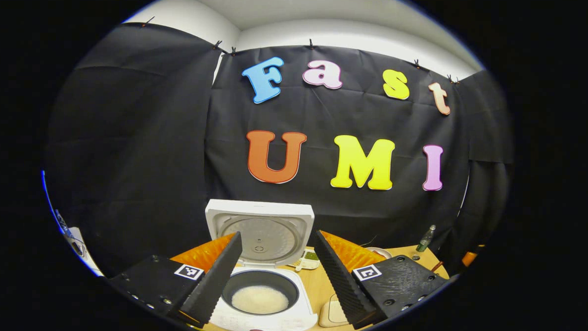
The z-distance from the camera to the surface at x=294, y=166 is 793 mm.
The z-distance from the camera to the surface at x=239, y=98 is 811 mm.
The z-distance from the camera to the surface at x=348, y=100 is 742 mm.
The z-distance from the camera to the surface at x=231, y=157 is 807 mm.
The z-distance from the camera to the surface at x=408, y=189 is 666 mm.
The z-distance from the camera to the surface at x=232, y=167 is 810 mm.
